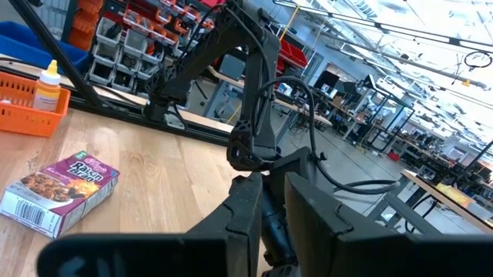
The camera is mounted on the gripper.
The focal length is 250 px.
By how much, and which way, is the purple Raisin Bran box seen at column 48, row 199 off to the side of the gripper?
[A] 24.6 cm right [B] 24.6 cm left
B
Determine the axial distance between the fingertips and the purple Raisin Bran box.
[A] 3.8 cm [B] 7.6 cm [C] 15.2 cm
C
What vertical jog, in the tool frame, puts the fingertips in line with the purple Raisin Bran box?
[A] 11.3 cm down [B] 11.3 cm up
A
